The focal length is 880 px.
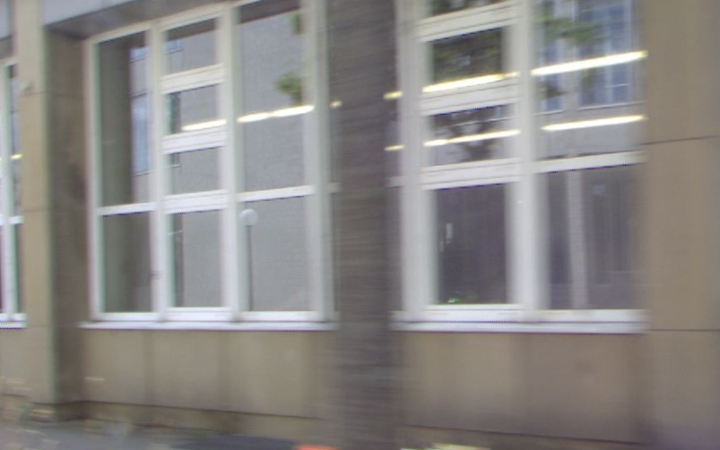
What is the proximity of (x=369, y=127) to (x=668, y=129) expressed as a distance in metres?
3.11

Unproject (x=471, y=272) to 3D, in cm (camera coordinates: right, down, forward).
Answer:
(190, 77, 1508)

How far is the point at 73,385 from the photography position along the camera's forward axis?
424 inches

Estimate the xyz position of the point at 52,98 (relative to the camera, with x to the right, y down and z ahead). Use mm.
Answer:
(-3264, -1309, 10847)

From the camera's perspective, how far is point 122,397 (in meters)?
10.3

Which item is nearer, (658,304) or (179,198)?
(658,304)

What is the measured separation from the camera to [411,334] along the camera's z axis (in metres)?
3.47

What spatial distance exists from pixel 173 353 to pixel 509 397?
4202 millimetres

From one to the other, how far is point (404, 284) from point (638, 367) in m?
3.36

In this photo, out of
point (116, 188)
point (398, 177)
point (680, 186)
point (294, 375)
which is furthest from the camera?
point (116, 188)

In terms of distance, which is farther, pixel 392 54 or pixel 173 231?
pixel 173 231

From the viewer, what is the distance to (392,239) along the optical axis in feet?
11.2

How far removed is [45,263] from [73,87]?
1918 millimetres

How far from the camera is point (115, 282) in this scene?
438 inches

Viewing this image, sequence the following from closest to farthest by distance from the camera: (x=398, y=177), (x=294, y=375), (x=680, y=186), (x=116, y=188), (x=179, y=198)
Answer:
(x=398, y=177)
(x=680, y=186)
(x=294, y=375)
(x=179, y=198)
(x=116, y=188)

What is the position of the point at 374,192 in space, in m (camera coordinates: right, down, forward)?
(0.06, -0.12, 3.38)

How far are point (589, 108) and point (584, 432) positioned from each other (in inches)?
327

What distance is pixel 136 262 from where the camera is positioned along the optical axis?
11.6m

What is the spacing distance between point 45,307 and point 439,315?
16.8ft

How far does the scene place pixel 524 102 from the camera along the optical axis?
712 cm

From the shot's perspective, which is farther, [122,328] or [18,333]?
[18,333]

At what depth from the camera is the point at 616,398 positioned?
627cm

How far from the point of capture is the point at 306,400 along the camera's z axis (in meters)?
8.47
